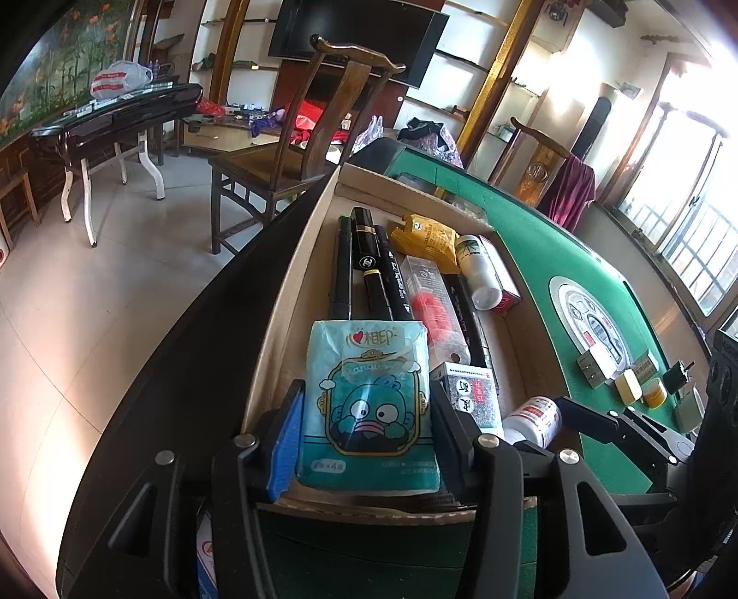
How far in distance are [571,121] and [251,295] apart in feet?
7.701

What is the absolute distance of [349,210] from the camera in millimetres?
275

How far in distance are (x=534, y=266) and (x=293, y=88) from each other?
7.757 feet

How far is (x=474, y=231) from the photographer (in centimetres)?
31.0

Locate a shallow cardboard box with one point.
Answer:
[295, 286]

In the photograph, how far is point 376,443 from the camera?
9.5 cm

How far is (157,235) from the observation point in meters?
1.164

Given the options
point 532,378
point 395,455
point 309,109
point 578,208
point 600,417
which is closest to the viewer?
point 395,455

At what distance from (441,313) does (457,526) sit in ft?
0.471

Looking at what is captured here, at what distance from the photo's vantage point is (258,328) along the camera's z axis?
0.527 feet

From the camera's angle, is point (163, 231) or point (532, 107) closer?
point (163, 231)

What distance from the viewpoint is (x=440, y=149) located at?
5.113 feet

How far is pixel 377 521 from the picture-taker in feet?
0.273

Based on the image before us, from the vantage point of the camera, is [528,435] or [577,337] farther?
[577,337]

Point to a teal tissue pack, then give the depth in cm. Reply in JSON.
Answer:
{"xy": [369, 406], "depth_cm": 10.1}

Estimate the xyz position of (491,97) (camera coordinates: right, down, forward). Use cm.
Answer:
(90.1, -153.5, 146.3)

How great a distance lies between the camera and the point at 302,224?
248mm

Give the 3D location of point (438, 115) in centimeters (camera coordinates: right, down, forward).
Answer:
(54.8, -148.4, 172.8)

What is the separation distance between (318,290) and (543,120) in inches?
87.53
